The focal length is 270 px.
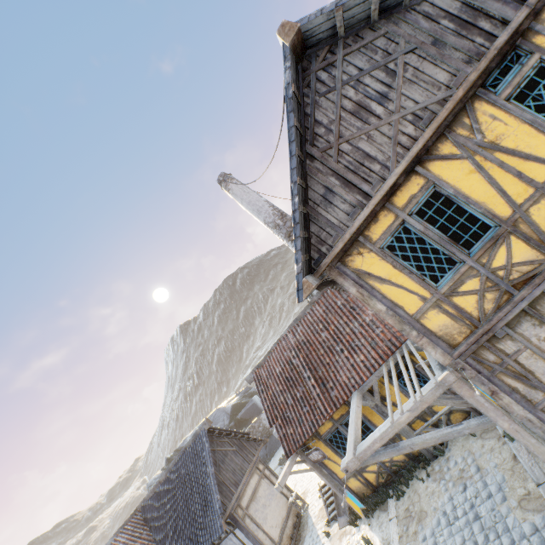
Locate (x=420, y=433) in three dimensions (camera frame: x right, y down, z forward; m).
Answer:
(4.60, 5.02, 8.48)

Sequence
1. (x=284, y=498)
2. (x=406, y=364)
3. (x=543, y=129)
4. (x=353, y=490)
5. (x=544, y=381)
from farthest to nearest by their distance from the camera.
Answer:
(x=284, y=498), (x=353, y=490), (x=406, y=364), (x=544, y=381), (x=543, y=129)

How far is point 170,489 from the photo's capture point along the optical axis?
1328 cm

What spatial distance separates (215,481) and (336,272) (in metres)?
10.8

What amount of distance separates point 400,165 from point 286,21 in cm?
306

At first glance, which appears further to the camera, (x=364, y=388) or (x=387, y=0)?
(x=364, y=388)

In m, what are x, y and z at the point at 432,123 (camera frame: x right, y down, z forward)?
(2.68, -2.50, 4.57)

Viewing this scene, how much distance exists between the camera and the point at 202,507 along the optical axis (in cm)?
1116

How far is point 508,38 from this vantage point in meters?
4.15

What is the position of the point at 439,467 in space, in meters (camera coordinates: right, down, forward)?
(4.78, 5.56, 7.79)

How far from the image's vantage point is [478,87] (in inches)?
178

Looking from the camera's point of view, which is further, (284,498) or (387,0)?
(284,498)

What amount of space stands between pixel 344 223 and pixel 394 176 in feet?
3.83

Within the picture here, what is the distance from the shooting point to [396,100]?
4.71 m

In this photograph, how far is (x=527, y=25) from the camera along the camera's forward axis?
423 centimetres

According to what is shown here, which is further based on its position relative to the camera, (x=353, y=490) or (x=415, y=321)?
(x=353, y=490)

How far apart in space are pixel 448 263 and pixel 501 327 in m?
1.43

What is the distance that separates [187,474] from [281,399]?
6.28 meters

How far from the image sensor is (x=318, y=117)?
518 centimetres

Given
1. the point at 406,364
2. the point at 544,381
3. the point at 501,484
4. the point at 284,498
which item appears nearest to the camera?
the point at 544,381

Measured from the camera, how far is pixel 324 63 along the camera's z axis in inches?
197

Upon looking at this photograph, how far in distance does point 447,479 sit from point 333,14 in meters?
10.8

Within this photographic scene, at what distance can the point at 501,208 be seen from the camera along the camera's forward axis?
4645 mm
